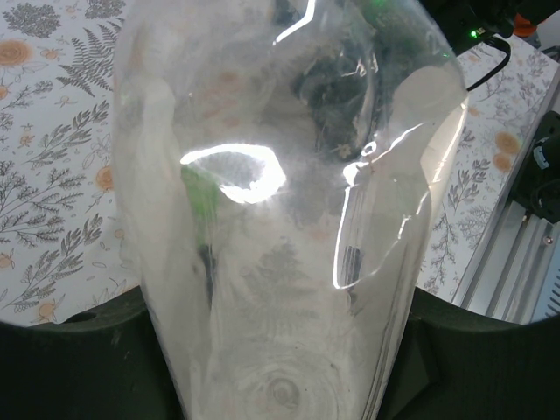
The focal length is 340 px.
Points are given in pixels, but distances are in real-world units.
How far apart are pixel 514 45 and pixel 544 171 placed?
27.4cm

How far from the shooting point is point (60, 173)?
35.2 cm

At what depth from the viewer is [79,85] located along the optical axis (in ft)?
1.302

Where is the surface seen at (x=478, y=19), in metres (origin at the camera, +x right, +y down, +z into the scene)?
(0.138, -0.131, 0.232)

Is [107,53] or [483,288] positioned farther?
[107,53]

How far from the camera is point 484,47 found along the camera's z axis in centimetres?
58.2

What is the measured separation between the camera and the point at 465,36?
0.793 ft

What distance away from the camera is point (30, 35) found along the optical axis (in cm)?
41.1

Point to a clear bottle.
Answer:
[280, 220]

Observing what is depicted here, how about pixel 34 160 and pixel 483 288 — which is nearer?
pixel 34 160

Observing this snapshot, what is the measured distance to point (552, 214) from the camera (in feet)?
1.470

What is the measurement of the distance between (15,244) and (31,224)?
23mm

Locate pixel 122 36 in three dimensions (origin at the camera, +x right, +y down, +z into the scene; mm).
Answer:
(-194, -221, 429)

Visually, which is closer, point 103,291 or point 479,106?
point 103,291

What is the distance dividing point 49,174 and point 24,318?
0.142m

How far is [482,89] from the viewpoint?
53.6 cm

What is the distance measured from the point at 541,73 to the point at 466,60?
145 millimetres

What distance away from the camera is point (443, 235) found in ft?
1.353
